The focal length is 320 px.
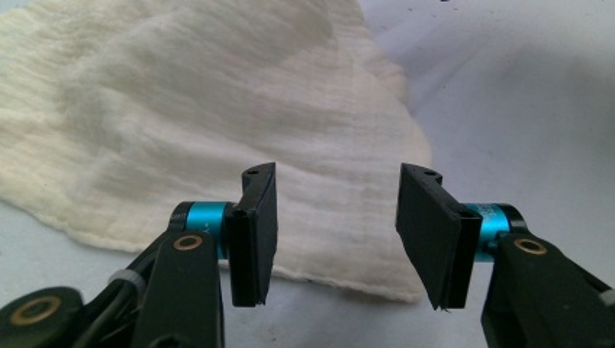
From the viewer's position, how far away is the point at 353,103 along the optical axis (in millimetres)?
168

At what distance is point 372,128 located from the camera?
6.49 inches

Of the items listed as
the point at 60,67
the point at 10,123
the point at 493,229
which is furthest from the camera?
the point at 60,67

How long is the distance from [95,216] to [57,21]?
0.143m

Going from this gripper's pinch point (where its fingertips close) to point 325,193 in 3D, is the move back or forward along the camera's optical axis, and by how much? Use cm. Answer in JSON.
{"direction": "forward", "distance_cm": 3.2}

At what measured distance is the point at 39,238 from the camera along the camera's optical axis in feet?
0.394

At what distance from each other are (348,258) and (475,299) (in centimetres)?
5.2

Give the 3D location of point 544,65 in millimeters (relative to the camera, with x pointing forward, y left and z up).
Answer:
(228, -173, 79)

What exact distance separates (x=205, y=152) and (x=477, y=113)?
159 mm

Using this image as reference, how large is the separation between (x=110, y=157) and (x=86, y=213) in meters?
0.026

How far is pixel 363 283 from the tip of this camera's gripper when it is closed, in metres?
0.039

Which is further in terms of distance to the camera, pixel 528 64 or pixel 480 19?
pixel 480 19

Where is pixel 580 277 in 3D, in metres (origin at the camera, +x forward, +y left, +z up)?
(0.058, -0.050, -0.019)

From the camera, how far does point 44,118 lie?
0.154 meters

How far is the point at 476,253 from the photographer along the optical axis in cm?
7.2

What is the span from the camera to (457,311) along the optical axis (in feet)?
0.397

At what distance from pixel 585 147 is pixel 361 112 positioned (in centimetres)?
13.6

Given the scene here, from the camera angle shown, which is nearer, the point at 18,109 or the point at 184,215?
the point at 184,215

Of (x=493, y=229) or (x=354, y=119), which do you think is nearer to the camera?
(x=493, y=229)

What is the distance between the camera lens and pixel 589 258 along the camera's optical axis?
0.141 metres

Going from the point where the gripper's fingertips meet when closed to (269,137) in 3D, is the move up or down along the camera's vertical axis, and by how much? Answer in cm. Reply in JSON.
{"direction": "up", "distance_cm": 2.6}

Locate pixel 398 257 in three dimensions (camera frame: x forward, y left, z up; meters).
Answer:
(0.131, -0.038, -0.035)

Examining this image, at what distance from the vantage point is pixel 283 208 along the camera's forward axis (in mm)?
139

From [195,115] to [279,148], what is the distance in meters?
0.042

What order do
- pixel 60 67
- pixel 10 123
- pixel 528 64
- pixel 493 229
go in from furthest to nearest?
pixel 528 64 → pixel 60 67 → pixel 10 123 → pixel 493 229

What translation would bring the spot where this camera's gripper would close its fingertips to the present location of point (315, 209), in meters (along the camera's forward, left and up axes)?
(0.026, 0.006, -0.008)

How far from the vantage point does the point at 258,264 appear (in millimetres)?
74
